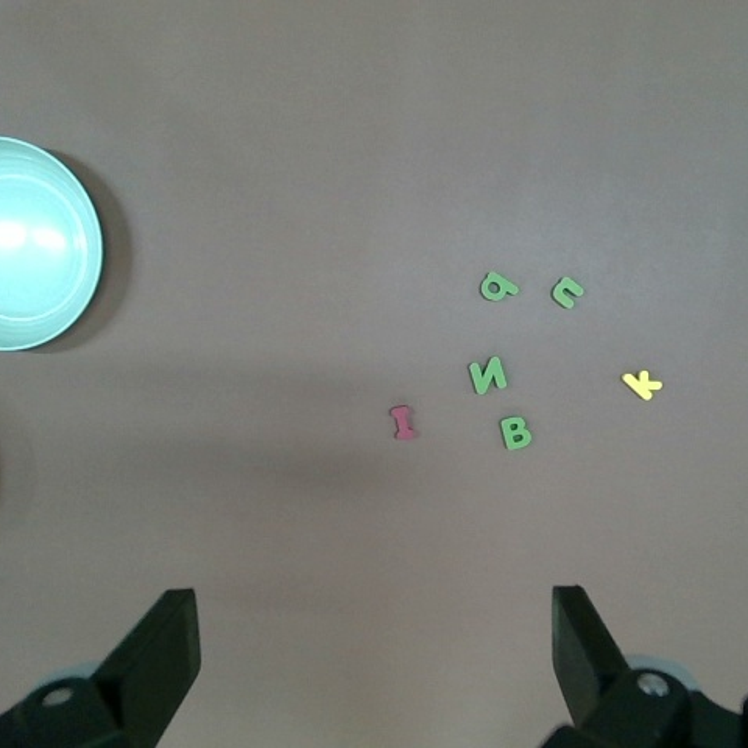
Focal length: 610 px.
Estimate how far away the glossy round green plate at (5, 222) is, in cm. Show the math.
Real span ≈ 19.6 cm
Edges: (8, 139), (8, 349)
Apparent span = 349 - 139 = 210 px
Distance = focal length * real span / apparent span = 610 * 19.6 / 210 = 56.9 cm
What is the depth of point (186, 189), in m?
0.576
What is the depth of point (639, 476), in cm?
59.1
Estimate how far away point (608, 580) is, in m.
0.604
